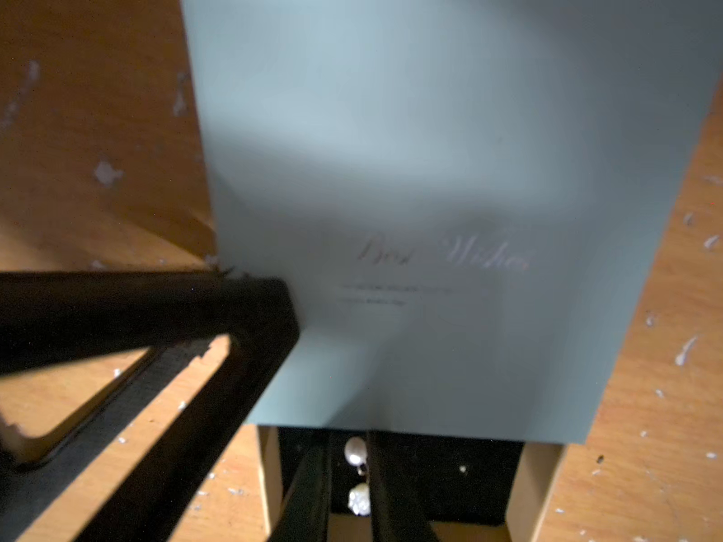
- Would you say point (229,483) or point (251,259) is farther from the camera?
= point (229,483)
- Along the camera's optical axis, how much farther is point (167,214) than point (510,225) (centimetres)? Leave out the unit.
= 3.2
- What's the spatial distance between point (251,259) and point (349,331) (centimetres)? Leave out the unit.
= 2.7
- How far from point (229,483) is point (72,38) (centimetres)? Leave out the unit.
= 17.0
